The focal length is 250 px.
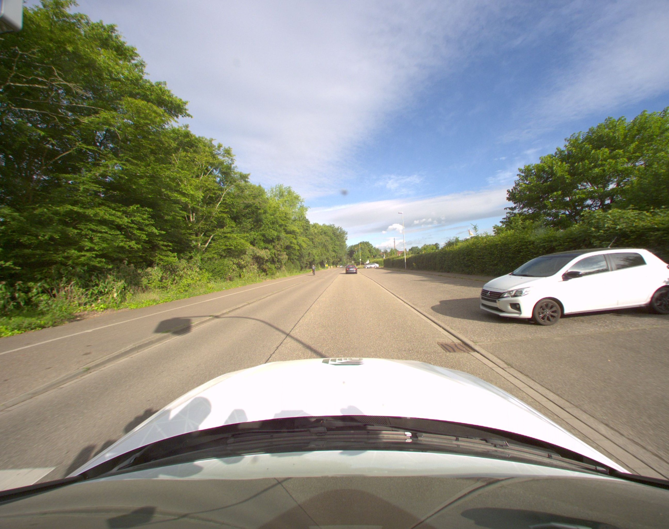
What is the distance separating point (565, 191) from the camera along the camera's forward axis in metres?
17.2

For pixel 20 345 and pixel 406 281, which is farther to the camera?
pixel 406 281

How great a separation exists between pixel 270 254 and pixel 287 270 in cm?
1124

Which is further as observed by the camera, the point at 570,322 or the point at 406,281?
the point at 406,281

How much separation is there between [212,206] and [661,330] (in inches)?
875

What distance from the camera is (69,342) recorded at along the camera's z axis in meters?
5.45

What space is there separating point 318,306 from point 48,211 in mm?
9390

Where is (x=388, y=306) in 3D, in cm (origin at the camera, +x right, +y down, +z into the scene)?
(172, 150, 877)

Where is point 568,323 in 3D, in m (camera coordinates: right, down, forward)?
(4.83, 1.25, 5.27)

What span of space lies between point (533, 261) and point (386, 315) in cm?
412

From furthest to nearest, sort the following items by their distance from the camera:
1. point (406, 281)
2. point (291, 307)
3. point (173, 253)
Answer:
point (406, 281) > point (173, 253) > point (291, 307)

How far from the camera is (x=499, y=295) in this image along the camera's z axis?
5.79 metres

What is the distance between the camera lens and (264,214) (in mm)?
32160

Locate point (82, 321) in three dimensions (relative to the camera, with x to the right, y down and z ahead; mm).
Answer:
(-7832, 1764, 7640)

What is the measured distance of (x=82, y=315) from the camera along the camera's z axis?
8.53 metres

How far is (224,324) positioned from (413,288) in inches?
395

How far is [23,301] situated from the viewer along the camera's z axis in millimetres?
8861

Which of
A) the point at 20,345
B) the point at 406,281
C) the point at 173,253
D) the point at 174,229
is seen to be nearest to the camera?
the point at 20,345

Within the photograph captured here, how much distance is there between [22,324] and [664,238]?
1751cm

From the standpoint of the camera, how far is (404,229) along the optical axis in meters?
36.2

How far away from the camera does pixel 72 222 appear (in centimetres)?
990

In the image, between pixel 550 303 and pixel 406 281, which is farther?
pixel 406 281

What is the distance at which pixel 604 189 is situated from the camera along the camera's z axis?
16326mm
